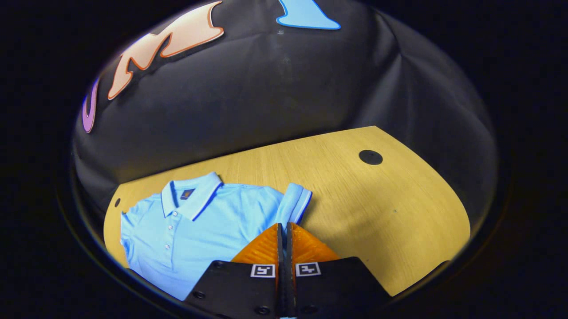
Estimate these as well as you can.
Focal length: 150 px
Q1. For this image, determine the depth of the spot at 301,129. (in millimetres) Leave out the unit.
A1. 356

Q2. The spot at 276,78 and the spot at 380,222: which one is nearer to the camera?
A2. spot at 380,222

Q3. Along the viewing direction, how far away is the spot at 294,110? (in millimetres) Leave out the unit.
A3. 312

